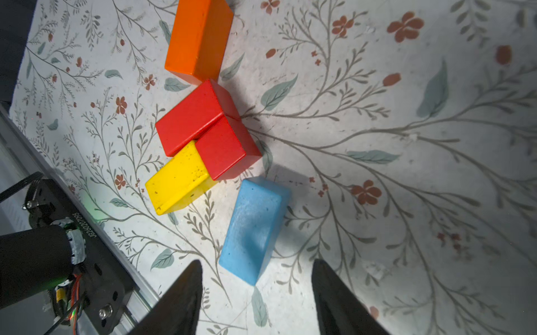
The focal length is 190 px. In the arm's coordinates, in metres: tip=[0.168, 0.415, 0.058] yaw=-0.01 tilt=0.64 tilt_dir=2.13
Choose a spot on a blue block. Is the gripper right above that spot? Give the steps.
Blue block: at (261, 203)
Going straight down, the gripper lands at: (284, 242)
Gap right in the picture ≈ -0.006 m
Gap up in the picture ≈ 0.030 m
Picture right, in the arm's axes = (cos(yaw), sin(yaw)) = (cos(-0.01), sin(-0.01)) = (1.000, -0.010)
Picture up, in the arm's axes = (-sin(yaw), cos(yaw)) = (0.010, 1.000)
Move = gap right × picture right + gap up × picture up = -0.006 × (1.000, -0.010) + 0.030 × (0.010, 1.000) = (-0.006, 0.030) m
Goal = tip + move = (0.168, 0.415) + (-0.006, 0.030) = (0.162, 0.445) m
Distance to move = √((-0.006)² + 0.030²) = 0.031 m
Lined up (within 0.02 m)? 0.031 ≥ 0.02, so no
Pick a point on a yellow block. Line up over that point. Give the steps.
Yellow block: at (181, 180)
Going straight down, the gripper lands at: (284, 242)
Gap right in the picture ≈ -0.068 m
Gap up in the picture ≈ 0.041 m
Picture right, in the arm's axes = (cos(yaw), sin(yaw)) = (cos(-0.01), sin(-0.01)) = (1.000, -0.010)
Picture up, in the arm's axes = (-sin(yaw), cos(yaw)) = (0.010, 1.000)
Move = gap right × picture right + gap up × picture up = -0.068 × (1.000, -0.010) + 0.041 × (0.010, 1.000) = (-0.068, 0.042) m
Goal = tip + move = (0.168, 0.415) + (-0.068, 0.042) = (0.100, 0.457) m
Distance to move = √((-0.068)² + 0.042²) = 0.080 m
Lined up before moving (within 0.02 m)? 0.080 ≥ 0.02, so no
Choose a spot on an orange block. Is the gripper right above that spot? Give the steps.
Orange block: at (204, 18)
Going straight down, the gripper lands at: (284, 242)
Gap right in the picture ≈ -0.047 m
Gap up in the picture ≈ 0.148 m
Picture right, in the arm's axes = (cos(yaw), sin(yaw)) = (cos(-0.01), sin(-0.01)) = (1.000, -0.010)
Picture up, in the arm's axes = (-sin(yaw), cos(yaw)) = (0.010, 1.000)
Move = gap right × picture right + gap up × picture up = -0.047 × (1.000, -0.010) + 0.148 × (0.010, 1.000) = (-0.046, 0.148) m
Goal = tip + move = (0.168, 0.415) + (-0.046, 0.148) = (0.122, 0.563) m
Distance to move = √((-0.046)² + 0.148²) = 0.155 m
Lined up (within 0.02 m)? 0.155 ≥ 0.02, so no
